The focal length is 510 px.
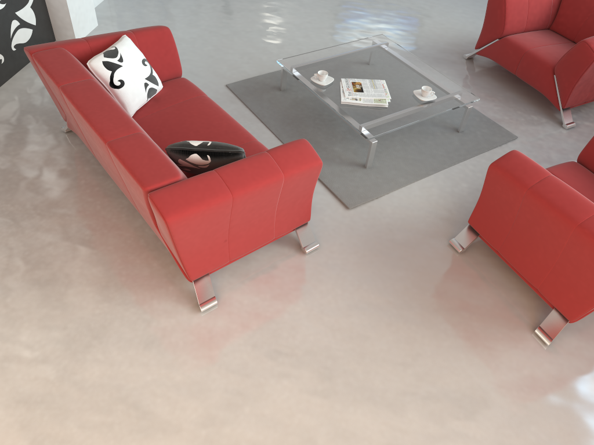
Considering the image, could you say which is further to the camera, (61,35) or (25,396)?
(61,35)

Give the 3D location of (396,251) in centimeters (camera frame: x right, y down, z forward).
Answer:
(61, 17, 313)

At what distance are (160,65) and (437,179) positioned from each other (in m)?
2.07

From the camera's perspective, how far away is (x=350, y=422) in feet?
7.75

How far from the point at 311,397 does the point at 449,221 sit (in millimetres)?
1549

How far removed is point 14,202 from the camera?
3166 millimetres

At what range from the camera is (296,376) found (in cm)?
250

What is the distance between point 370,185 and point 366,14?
2.81 m

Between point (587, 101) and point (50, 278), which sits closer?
point (50, 278)

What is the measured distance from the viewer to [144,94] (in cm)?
327

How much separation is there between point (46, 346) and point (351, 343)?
1510 mm

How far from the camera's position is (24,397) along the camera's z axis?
91.6 inches

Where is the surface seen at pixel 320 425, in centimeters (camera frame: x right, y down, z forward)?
(11, 93, 234)

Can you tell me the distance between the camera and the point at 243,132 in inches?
126

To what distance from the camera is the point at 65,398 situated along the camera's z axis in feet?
7.67

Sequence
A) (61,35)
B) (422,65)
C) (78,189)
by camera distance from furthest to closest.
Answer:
(61,35) → (422,65) → (78,189)

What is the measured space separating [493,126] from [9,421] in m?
3.81

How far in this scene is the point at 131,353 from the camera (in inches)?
99.2

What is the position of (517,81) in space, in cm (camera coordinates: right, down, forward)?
(203, -130, 473)

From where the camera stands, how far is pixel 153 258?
294 cm

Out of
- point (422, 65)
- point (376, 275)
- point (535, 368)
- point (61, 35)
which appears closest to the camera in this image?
point (535, 368)

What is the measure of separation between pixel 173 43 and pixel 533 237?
8.50 ft

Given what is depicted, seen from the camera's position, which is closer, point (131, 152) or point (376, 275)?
point (131, 152)
